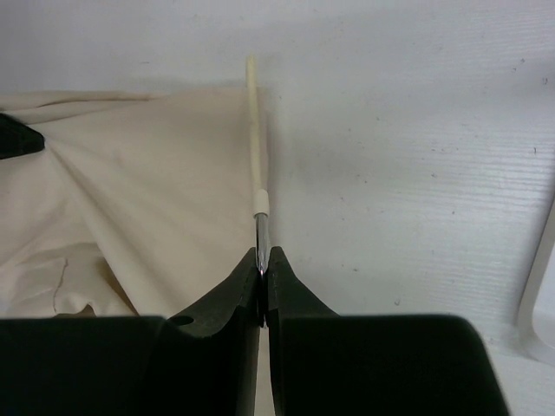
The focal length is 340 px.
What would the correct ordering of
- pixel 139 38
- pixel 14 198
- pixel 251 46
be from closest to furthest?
pixel 14 198, pixel 251 46, pixel 139 38

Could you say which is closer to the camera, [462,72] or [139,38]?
[462,72]

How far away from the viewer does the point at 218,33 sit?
308 mm

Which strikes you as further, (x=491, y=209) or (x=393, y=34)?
(x=393, y=34)

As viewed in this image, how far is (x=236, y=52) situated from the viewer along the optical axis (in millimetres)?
299

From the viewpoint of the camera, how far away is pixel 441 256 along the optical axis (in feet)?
0.74

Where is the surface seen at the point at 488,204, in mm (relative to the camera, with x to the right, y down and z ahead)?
(135, -4, 219)

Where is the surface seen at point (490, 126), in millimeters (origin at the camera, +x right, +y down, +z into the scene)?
(138, -55, 222)

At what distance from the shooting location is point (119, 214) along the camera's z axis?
0.24 meters

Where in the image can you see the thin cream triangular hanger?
[253, 129]

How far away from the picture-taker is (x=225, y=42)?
11.97 inches

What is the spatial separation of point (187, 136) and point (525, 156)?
0.737ft

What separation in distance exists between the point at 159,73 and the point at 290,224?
0.20m

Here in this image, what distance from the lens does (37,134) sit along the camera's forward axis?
0.22m

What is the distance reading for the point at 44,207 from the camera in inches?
9.56

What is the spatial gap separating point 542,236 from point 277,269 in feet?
0.60

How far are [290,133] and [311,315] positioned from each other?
0.705 ft

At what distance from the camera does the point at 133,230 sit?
0.24 meters
